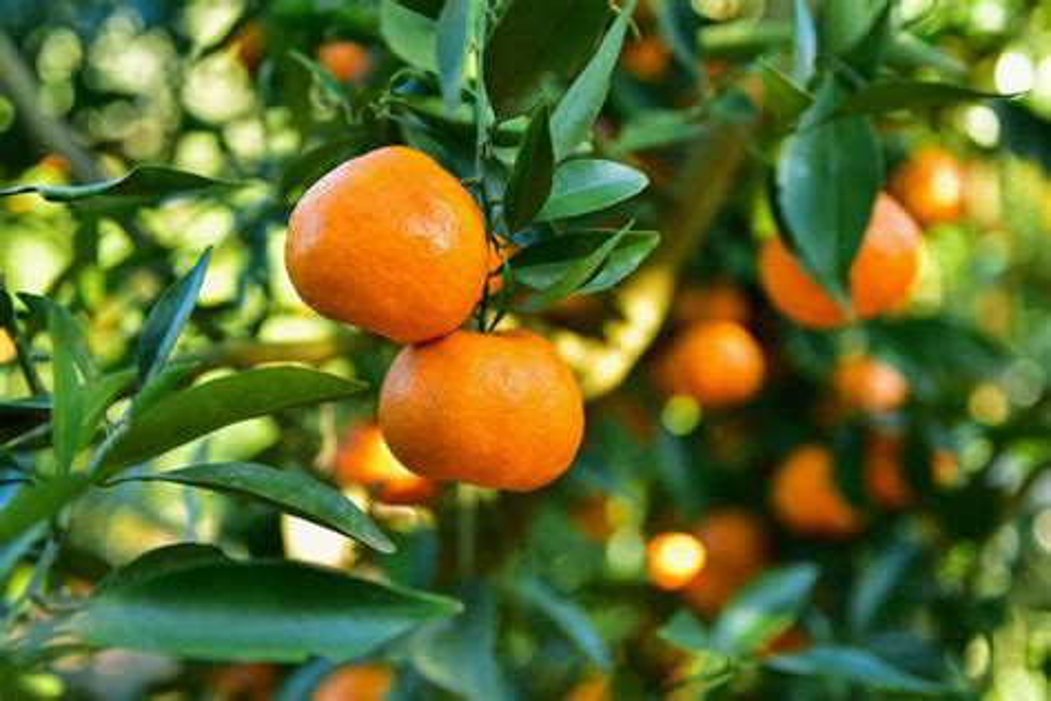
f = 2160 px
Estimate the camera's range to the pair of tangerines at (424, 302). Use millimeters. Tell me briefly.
The pair of tangerines at (424, 302) sits about 635 millimeters away.

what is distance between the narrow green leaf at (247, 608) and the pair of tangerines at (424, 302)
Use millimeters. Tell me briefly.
About 134 millimeters.

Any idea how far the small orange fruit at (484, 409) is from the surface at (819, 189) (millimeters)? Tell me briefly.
About 207 millimeters.

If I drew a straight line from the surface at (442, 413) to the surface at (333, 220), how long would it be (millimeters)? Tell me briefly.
They're about 68 millimeters apart.

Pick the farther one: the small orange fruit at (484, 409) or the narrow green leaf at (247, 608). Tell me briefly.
The small orange fruit is the farther one.

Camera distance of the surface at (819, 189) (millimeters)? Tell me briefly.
The surface at (819, 189) sits about 800 millimeters away.

